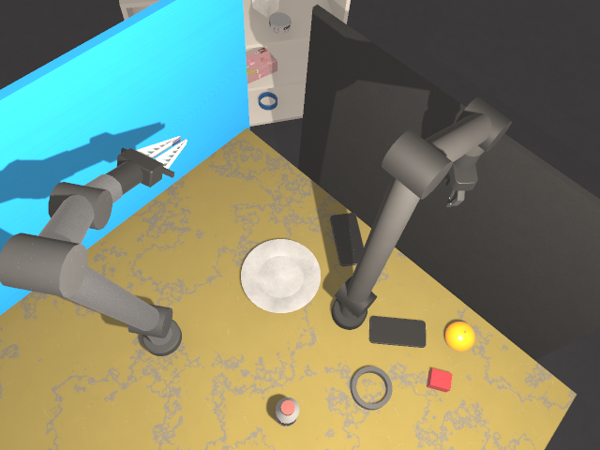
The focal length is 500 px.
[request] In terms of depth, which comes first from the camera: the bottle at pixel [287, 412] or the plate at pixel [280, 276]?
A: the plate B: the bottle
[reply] B
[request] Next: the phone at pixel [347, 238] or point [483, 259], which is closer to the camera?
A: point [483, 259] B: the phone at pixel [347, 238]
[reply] B
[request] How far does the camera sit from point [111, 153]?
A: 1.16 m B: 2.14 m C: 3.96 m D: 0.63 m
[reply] A
